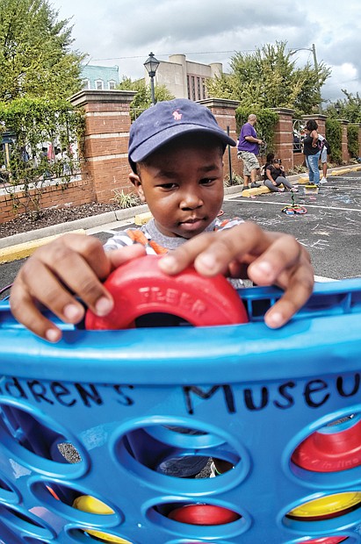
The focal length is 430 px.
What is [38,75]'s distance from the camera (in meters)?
15.7

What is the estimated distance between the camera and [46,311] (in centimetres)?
72

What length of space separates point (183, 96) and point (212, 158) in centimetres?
6664

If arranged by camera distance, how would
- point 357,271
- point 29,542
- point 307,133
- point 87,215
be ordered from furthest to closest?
point 307,133 → point 87,215 → point 357,271 → point 29,542

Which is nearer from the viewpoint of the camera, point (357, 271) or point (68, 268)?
point (68, 268)

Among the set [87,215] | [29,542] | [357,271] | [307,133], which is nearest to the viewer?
[29,542]

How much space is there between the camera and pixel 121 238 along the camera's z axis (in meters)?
1.46

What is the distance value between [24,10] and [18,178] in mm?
16843

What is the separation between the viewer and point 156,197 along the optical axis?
1369mm

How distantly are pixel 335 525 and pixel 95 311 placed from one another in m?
0.62

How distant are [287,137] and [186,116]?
15769mm

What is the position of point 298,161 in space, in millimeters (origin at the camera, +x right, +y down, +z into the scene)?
(4841, -4570, 17719)

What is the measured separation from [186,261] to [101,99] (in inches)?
368

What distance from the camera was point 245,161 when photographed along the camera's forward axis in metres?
11.5

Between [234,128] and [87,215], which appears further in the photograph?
[234,128]

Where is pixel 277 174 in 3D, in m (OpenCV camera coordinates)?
(2.58, -2.62, 11.52)

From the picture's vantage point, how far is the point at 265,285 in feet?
2.27

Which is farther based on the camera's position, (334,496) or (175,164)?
(175,164)

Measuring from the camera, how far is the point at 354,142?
2189 centimetres

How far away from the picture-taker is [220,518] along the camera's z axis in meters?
0.85

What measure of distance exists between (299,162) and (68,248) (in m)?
18.4

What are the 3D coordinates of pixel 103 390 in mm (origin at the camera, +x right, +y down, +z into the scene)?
(-115, 177, 642)

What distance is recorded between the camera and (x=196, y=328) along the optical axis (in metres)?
0.61
